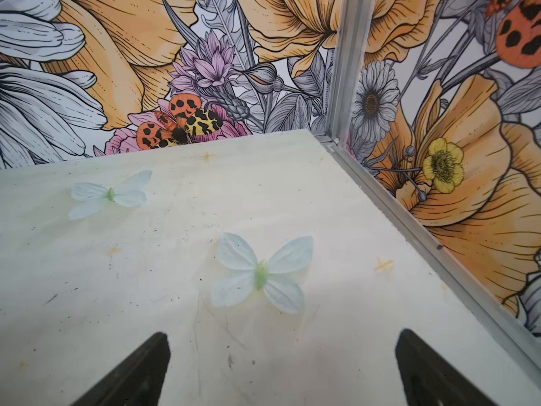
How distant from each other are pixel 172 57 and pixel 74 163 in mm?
228

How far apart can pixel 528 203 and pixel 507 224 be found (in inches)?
1.10

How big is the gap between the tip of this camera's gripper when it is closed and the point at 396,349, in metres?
0.049

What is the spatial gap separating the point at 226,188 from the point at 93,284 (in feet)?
0.581

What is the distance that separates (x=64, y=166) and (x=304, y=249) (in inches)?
16.03

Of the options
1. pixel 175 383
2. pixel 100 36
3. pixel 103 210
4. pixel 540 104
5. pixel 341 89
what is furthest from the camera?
pixel 341 89

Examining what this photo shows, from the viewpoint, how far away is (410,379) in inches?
3.16

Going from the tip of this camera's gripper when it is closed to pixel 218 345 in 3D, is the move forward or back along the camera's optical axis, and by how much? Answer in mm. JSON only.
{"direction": "forward", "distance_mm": 84}

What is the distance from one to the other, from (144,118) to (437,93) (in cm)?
44.5

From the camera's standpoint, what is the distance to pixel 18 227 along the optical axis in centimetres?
28.8

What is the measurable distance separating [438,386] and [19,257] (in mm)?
372

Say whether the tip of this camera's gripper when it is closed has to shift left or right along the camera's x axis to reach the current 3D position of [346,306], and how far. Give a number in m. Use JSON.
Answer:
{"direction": "right", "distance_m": 0.064}

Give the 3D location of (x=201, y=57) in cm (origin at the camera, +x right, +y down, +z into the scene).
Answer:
(-11.1, -22.0, 38.2)

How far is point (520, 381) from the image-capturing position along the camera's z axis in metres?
0.159

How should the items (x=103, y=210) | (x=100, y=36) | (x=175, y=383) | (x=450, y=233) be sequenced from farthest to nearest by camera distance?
(x=100, y=36), (x=103, y=210), (x=450, y=233), (x=175, y=383)

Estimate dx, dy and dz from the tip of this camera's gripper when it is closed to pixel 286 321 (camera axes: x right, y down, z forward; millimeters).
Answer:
(9, 41, 96)

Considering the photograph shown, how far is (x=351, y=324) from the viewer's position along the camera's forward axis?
18.8 cm

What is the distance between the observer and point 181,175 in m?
0.361

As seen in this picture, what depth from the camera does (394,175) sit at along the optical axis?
0.362 meters

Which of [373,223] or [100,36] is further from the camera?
[100,36]

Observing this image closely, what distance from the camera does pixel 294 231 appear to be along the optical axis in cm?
26.4

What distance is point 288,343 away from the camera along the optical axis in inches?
6.97

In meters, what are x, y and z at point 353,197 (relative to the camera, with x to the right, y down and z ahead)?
(0.116, -0.007, 0.312)

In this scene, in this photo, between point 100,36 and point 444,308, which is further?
point 100,36

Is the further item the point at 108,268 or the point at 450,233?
the point at 450,233

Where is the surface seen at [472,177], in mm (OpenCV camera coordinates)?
(227, -26, 245)

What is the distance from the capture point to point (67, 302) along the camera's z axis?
0.210 meters
